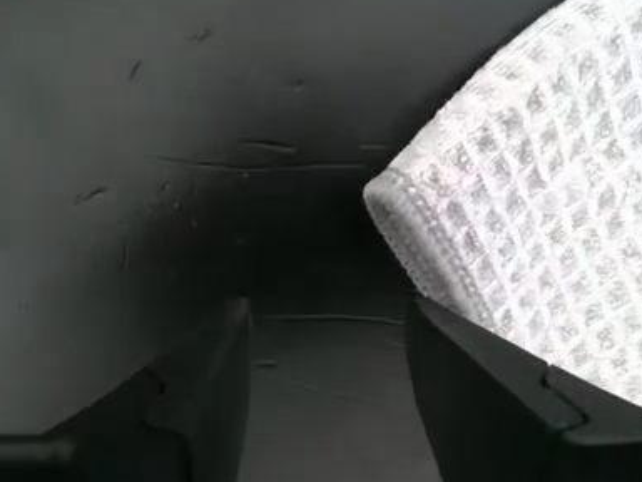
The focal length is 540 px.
Query: Work out how far point (x=555, y=7) is from the camera's viewpoint. [millimeters]
Result: About 114 mm
Query: I want to know how far point (x=127, y=285) is from the camera. [millimeters]
Result: About 116 mm
Query: Judging by depth only, is point (x=40, y=57) nearer to the viewer than point (x=504, y=446)? True or false?
Result: False
